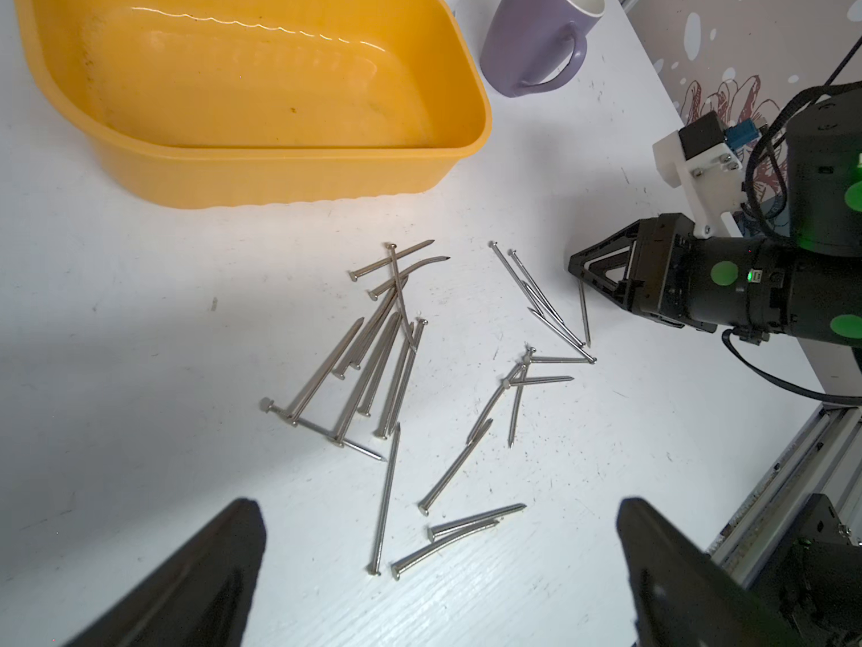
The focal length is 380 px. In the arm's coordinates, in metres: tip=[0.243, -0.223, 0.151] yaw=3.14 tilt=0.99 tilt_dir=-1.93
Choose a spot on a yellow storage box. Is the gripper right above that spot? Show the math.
Yellow storage box: pixel (281, 176)
Where the gripper would land: (324, 498)
Error right in the picture ≈ -0.050 m
Error up in the picture ≈ 0.150 m
Picture right, in the arm's axes = (cos(yaw), sin(yaw)) = (cos(3.14), sin(3.14)) = (-1.000, 0.002)
Picture up, in the arm's axes = (-sin(yaw), cos(yaw)) = (-0.002, -1.000)
Move = error right · picture right + error up · picture up = -0.050 · (-1.000, 0.002) + 0.150 · (-0.002, -1.000) = (0.050, -0.150) m
Target = tip + move = (0.243, -0.223) + (0.050, -0.150) = (0.293, -0.373) m
Length of the move = √(0.050² + (-0.150)²) = 0.158 m
Lined up (within 0.02 m)? 0.158 ≥ 0.02, so no
